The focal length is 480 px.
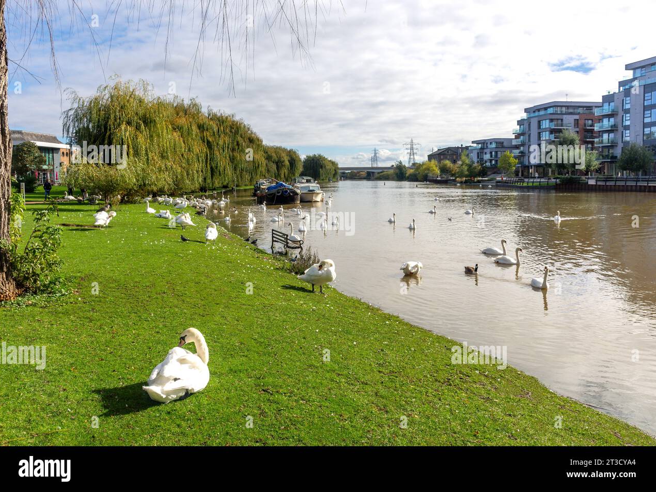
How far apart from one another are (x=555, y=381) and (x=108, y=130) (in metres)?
37.5

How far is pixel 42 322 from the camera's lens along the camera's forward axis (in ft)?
29.7

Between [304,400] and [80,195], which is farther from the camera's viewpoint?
[80,195]

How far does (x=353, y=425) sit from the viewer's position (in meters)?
6.38

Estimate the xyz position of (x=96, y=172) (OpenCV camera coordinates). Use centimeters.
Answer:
(-1556, -497, 3210)

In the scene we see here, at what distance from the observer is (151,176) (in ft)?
123

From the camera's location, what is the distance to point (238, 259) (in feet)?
61.8

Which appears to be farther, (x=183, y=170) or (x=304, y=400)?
(x=183, y=170)

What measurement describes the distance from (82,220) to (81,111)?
1726cm

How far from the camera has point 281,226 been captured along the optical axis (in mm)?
39118

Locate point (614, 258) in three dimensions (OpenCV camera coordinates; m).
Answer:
(15.49, 0.68, 25.82)

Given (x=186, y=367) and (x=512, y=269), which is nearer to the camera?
(x=186, y=367)

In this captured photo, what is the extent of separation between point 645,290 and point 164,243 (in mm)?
19731

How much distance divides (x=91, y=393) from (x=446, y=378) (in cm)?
583

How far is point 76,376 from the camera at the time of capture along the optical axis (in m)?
7.06

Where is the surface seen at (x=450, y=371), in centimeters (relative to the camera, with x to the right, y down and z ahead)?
(236, 241, 917)

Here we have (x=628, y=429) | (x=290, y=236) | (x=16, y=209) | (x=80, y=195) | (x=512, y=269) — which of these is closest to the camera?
(x=628, y=429)

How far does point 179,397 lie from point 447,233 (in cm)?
3170

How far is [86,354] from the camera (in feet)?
25.7

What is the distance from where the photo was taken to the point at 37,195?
49.1 m

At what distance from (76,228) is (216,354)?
17.4m

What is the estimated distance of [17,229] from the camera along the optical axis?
1065 centimetres

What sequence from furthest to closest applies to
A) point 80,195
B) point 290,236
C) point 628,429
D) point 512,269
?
point 80,195 > point 290,236 > point 512,269 > point 628,429
